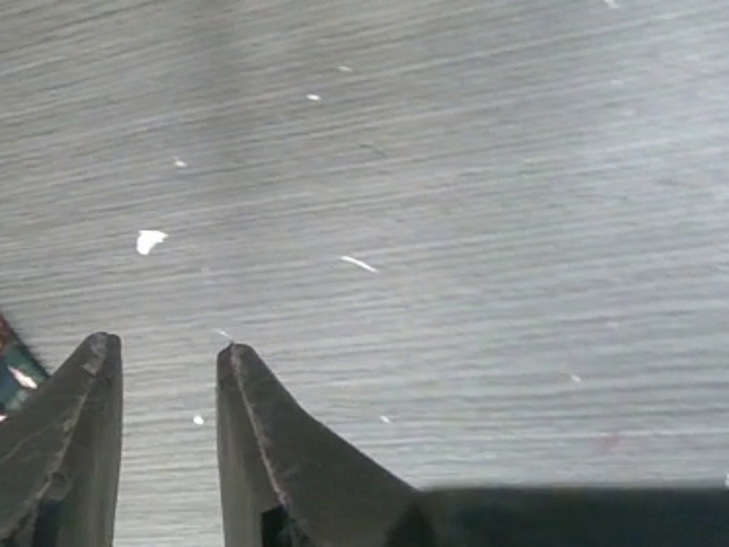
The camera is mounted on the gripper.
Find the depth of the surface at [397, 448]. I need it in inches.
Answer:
10.8
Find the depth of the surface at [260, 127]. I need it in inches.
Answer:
9.7
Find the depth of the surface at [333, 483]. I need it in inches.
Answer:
3.4
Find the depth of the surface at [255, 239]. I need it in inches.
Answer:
10.1
